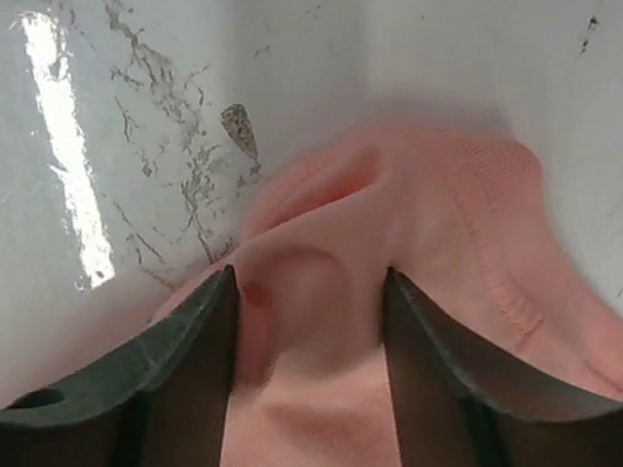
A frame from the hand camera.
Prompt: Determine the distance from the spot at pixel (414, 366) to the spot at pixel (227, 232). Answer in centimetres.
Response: 8.4 centimetres.

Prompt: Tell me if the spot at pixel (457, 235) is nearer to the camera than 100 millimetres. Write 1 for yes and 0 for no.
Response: 0

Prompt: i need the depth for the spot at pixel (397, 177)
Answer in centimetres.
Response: 14.1 centimetres.

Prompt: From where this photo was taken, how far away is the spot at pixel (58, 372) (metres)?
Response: 0.181 metres.

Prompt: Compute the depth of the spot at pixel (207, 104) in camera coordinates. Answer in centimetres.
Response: 14.6 centimetres.

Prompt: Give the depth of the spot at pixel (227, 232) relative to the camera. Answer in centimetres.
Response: 16.4 centimetres.

